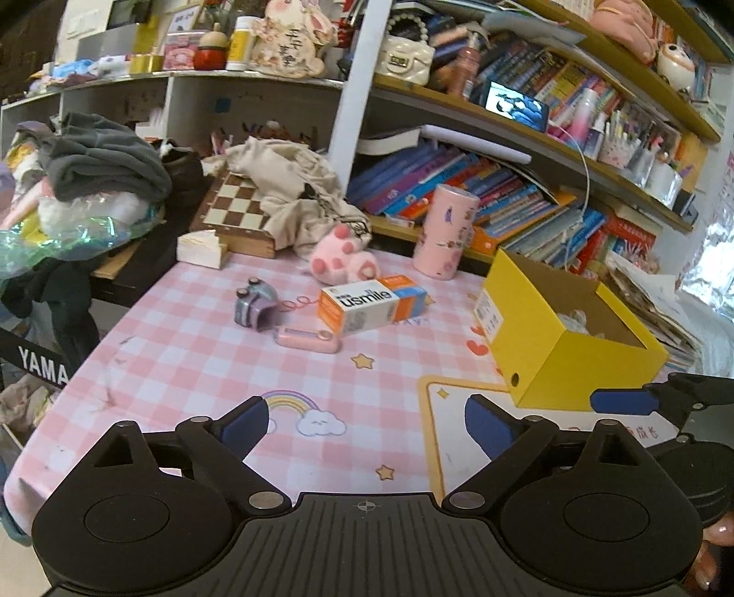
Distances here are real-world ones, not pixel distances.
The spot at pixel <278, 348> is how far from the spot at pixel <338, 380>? 3.1 inches
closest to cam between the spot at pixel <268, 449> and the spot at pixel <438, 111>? the spot at pixel <268, 449>
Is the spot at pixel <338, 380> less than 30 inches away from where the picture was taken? yes
